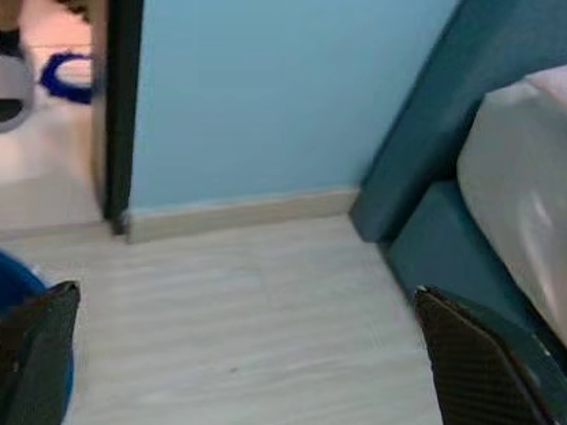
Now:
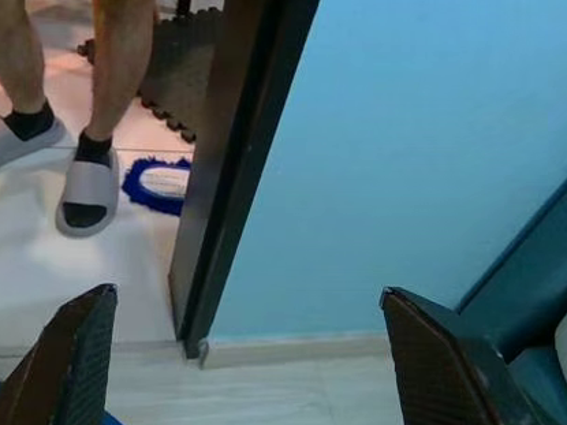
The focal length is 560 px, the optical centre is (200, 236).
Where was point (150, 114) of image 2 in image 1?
[64, 8]
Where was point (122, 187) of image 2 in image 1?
[38, 83]
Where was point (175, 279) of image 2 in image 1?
[95, 165]
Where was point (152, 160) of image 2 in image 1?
[68, 54]
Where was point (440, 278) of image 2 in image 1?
[349, 126]
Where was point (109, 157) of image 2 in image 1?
[22, 52]
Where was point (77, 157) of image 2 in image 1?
out of view
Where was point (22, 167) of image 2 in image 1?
out of view
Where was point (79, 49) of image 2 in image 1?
out of view
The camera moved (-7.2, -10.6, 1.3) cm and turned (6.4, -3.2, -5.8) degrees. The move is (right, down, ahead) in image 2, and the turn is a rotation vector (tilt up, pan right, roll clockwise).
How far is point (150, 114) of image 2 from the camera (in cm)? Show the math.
In image 1: (64, 8)
Lens distortion: small
With the camera's turn undone = (64, 8) rotated by (-6.4, 3.2, 5.8) degrees = (121, 70)
Shift in y = 70 − 114 = -44 px
Pixels from centre = 70 − 236 = -166 px
Depth = (focal length × move down − pixels from centre × move ahead) / shift = (560 × (-10.6) − (-166) × 1.3) / (-44) = (-5936 − (-215.8)) / (-44) = -5720.2 / (-44) = 130.0 cm
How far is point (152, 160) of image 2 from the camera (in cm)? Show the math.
In image 1: (68, 54)
Lens distortion: small
With the camera's turn undone = (68, 54) rotated by (-6.4, 3.2, 5.8) degrees = (119, 112)
Shift in y = 112 − 160 = -48 px
Pixels from centre = 112 − 236 = -124 px
Depth = (focal length × move down − pixels from centre × move ahead) / shift = (560 × (-10.6) − (-124) × 1.3) / (-48) = (-5936 − (-161.2)) / (-48) = -5774.8 / (-48) = 120.3 cm
